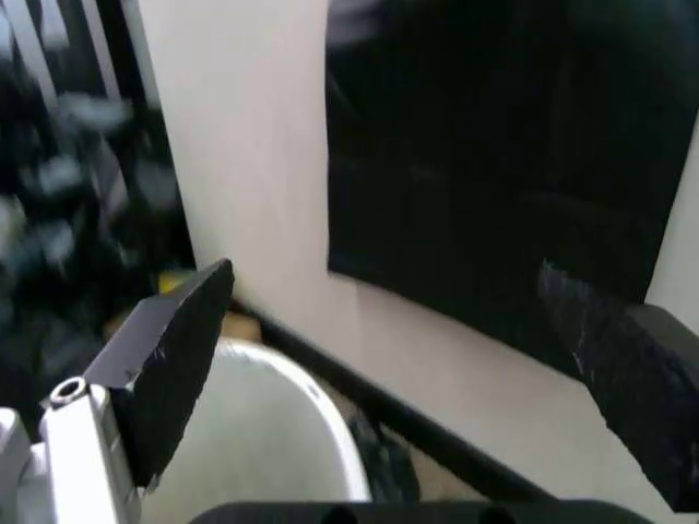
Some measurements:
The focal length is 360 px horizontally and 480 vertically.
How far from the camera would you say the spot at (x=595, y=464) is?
52.4 cm.
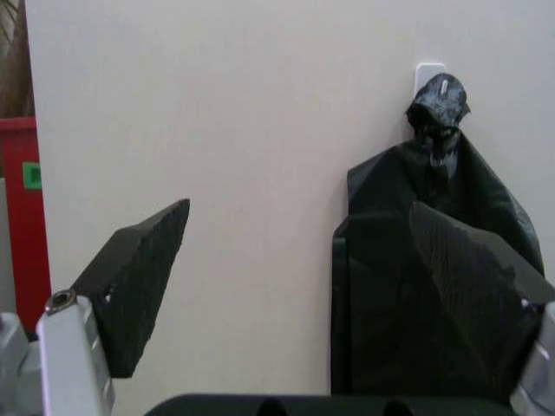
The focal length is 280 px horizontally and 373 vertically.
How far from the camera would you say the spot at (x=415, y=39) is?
44.1 cm.
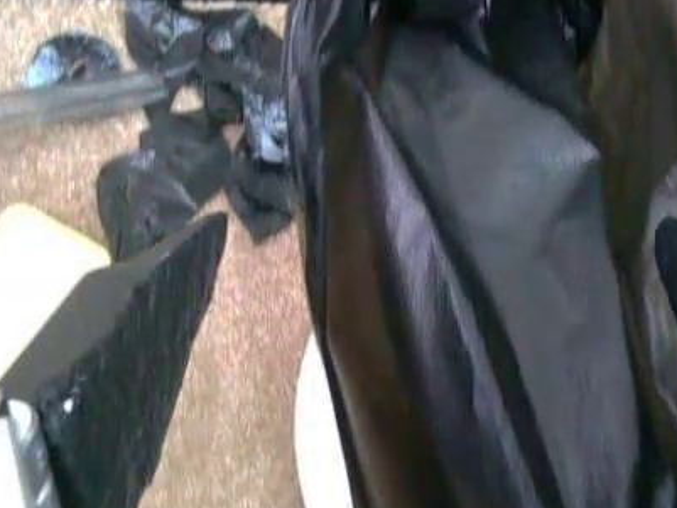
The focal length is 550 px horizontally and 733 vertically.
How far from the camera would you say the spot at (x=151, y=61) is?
43.5 cm.
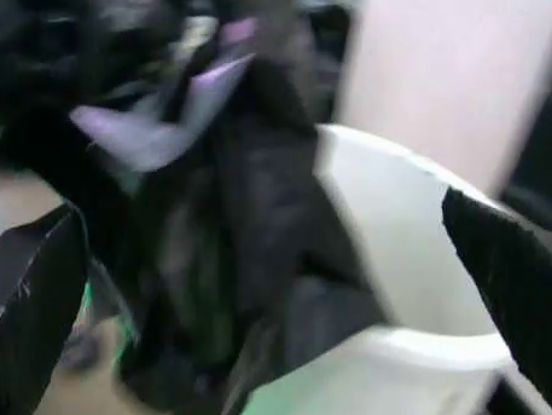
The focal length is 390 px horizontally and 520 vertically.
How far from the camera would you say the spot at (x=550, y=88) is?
39.5 cm.
